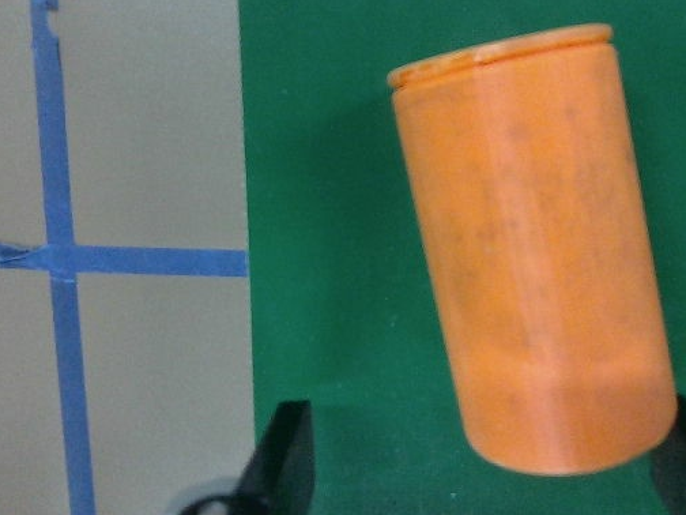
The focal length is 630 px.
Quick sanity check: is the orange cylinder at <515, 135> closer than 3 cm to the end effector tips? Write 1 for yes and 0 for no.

0

